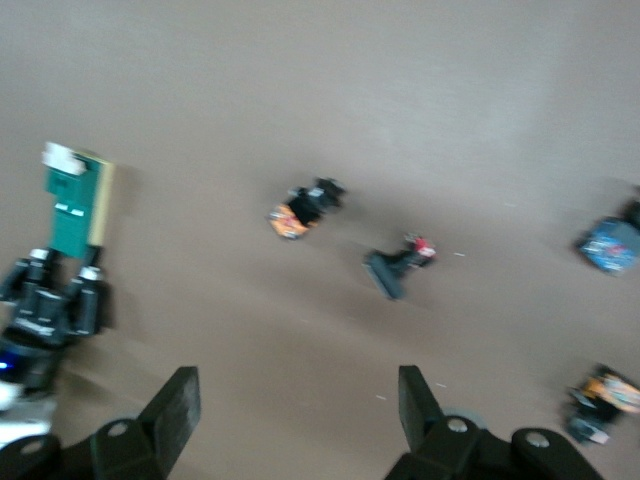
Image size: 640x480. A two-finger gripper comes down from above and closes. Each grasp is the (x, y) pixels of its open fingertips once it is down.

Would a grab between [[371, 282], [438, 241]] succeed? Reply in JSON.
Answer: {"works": true}

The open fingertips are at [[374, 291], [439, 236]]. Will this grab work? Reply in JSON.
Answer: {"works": true}

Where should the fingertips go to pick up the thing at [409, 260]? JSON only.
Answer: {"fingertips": [[364, 280], [444, 242]]}

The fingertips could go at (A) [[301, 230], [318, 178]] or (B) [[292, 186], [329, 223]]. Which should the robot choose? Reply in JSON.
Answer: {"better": "B", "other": "too_narrow"}

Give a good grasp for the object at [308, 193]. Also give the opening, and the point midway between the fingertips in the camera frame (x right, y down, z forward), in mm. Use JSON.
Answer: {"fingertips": [[293, 183], [327, 226]], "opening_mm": 58, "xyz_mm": [-13, -38, 404]}

